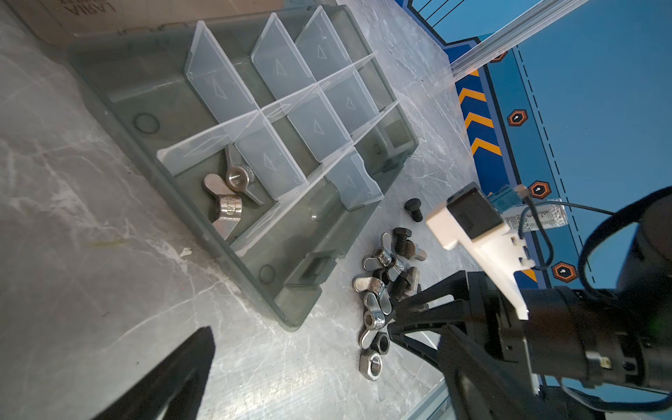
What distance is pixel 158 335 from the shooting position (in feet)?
0.50

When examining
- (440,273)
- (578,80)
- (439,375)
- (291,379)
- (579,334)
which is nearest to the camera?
(579,334)

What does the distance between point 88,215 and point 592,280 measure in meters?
0.86

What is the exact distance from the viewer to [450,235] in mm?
183

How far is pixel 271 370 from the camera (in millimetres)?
192

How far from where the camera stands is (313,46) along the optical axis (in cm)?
27.3

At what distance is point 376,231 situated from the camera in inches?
12.53

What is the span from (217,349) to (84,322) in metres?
0.08

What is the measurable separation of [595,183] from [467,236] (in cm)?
63.4

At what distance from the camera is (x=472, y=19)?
62.5cm

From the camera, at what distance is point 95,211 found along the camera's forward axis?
146mm

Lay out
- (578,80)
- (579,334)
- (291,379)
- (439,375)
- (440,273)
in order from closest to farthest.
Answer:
(579,334) → (291,379) → (439,375) → (440,273) → (578,80)

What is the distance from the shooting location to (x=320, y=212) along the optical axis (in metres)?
0.26

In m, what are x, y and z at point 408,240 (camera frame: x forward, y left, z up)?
(0.336, -0.115, -0.046)

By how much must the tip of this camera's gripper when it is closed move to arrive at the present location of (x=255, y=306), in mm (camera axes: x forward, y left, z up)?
(101, 59, -27)

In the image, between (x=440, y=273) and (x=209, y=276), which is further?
(x=440, y=273)

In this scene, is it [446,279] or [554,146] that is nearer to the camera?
[446,279]

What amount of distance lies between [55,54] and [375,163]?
31.3cm

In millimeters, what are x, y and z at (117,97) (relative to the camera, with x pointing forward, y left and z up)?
(163, 145, 71)

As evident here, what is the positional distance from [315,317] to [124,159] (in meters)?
0.20

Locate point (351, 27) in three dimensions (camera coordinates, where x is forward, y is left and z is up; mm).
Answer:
(307, -32, 219)

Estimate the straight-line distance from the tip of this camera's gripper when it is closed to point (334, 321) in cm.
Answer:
15.9

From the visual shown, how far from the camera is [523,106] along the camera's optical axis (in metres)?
0.64

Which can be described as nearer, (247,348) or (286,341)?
(247,348)

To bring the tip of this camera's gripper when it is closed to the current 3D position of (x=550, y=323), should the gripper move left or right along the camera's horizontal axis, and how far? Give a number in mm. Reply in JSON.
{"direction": "right", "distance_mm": 156}

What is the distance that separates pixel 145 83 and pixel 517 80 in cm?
85.8

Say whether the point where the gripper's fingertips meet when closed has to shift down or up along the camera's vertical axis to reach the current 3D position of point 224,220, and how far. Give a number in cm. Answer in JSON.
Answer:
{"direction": "up", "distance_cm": 4.1}
